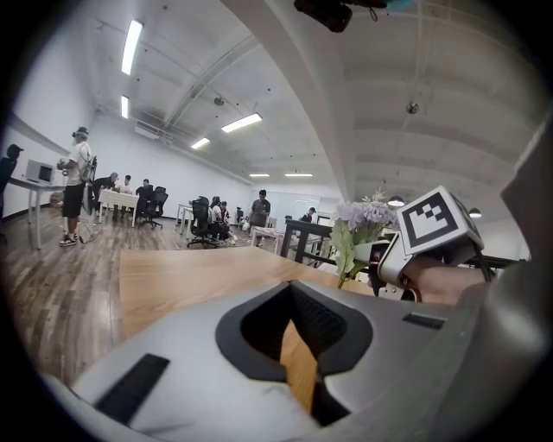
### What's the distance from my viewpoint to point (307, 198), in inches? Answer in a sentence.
Point (307, 198) sits 195.0 in from the camera.

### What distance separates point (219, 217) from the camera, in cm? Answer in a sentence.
Point (219, 217) has a depth from the camera of 277.6 cm.

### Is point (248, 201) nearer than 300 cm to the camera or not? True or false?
False

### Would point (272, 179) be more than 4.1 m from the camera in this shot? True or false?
True

